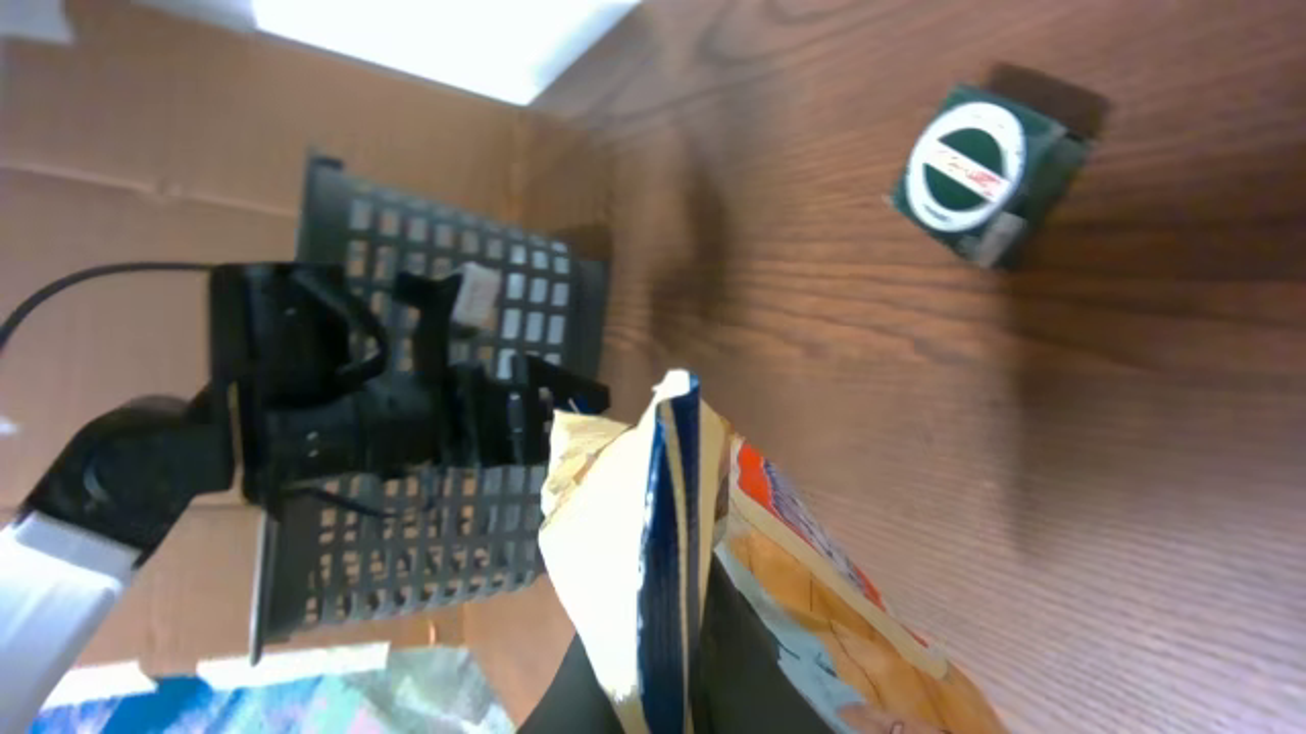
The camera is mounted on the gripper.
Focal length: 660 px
Find the true width of the green Zam-Buk box. -> I'd put it at 2.6 inches.
Give me the range from the camera to the green Zam-Buk box. -> It's about 10.9 inches away.
